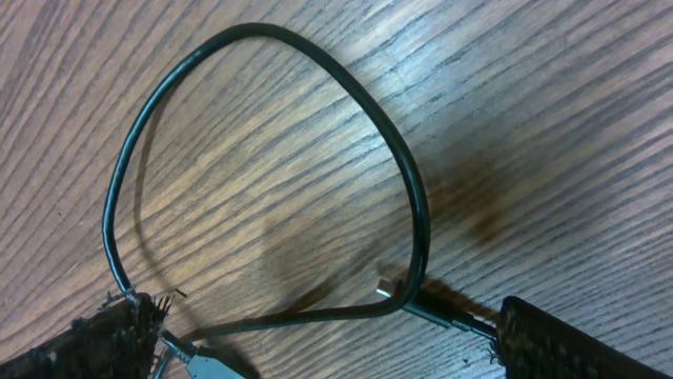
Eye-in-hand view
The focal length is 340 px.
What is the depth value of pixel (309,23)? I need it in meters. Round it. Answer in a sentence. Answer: The depth of pixel (309,23) is 0.13 m.
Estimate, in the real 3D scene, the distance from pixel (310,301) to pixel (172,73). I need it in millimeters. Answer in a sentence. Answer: The distance from pixel (310,301) to pixel (172,73) is 118 mm.
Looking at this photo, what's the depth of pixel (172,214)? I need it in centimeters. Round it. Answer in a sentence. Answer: The z-distance from the camera to pixel (172,214) is 17 cm.
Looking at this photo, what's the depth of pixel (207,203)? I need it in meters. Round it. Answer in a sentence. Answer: The distance from the camera to pixel (207,203) is 0.16 m.
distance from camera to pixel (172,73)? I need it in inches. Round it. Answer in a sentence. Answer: The distance from the camera to pixel (172,73) is 6 in.
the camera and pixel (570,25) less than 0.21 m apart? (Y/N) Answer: Y
